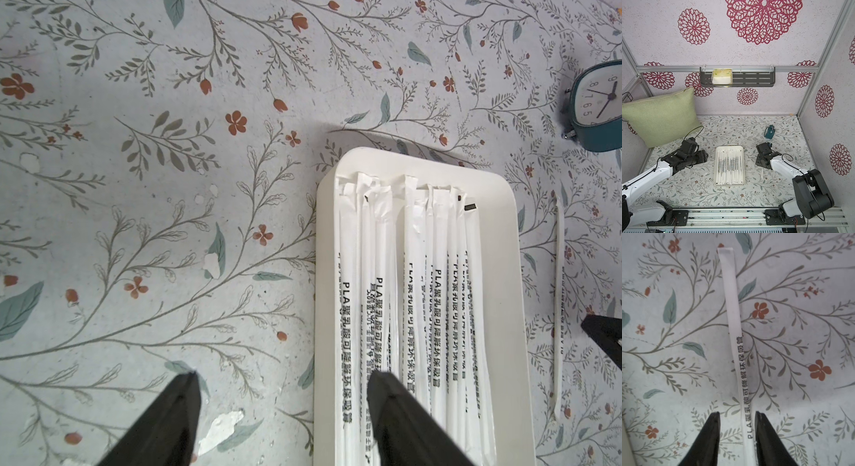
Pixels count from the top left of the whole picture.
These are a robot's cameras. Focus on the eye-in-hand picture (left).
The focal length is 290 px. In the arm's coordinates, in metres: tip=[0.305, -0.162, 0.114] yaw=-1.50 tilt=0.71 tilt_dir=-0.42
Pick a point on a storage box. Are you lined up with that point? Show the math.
Storage box: pixel (323, 280)
Spot straight below the gripper: (234, 325)
Offset right in the image ≈ 0.061 m
Offset up in the image ≈ 0.027 m
Image right, in the arm's axes = (cos(yaw), sin(yaw)) = (cos(-1.50), sin(-1.50)) = (0.071, -0.997)
Image up, in the arm's axes = (-sin(yaw), cos(yaw)) = (0.997, 0.071)
Move = offset right × image right + offset up × image up = 0.061 × (0.071, -0.997) + 0.027 × (0.997, 0.071) = (0.031, -0.059) m
Target = tip + move = (0.305, -0.162) + (0.031, -0.059) = (0.336, -0.221) m
Distance to move = √(0.031² + (-0.059)²) = 0.067 m
Lined up (within 0.02 m)? 0.067 ≥ 0.02, so no
